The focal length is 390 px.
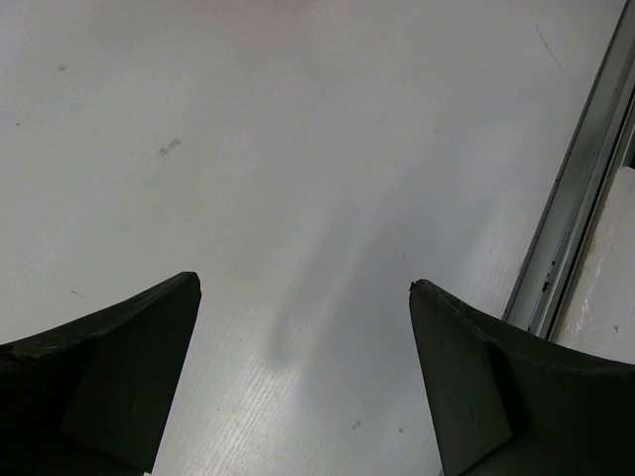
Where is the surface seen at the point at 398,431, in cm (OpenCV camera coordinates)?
(7.3, 17.1, 34.9)

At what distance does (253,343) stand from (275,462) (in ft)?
0.344

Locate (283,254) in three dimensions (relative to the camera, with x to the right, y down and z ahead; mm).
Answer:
(-34, 13, 388)

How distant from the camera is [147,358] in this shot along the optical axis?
4.25 inches

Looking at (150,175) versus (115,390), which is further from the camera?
(150,175)

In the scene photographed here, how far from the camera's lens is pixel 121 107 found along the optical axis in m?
0.430

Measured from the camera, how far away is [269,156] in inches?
16.36

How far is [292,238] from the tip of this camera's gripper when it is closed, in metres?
0.245

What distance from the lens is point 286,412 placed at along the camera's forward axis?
0.352 meters

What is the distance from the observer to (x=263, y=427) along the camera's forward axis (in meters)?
0.348

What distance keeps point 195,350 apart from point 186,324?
0.246 metres

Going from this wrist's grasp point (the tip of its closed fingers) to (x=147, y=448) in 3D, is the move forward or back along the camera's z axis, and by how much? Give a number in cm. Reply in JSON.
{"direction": "back", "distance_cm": 4.1}

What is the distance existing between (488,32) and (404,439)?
0.459 m

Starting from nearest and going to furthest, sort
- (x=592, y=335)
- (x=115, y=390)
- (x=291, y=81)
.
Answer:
(x=115, y=390) < (x=592, y=335) < (x=291, y=81)

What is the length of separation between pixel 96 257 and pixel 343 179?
262 millimetres

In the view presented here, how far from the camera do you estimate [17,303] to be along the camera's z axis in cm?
37.4

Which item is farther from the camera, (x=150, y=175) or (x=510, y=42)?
(x=510, y=42)

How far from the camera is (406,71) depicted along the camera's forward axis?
1.456 ft

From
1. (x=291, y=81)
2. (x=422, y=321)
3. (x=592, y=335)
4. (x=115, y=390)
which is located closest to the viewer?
(x=115, y=390)

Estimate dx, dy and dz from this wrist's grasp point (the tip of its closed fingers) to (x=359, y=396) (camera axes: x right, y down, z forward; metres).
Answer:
(0.045, 0.125, 0.206)

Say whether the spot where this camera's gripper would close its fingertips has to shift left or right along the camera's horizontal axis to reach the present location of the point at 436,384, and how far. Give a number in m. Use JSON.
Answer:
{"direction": "right", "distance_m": 0.042}

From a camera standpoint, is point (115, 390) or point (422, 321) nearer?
point (115, 390)

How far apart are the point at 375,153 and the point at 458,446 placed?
1.157 ft

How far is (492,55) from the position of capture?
45.1cm

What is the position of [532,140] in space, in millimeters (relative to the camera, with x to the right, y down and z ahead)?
(235, -111, 424)

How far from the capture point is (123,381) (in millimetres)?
96

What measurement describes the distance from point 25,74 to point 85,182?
160 millimetres
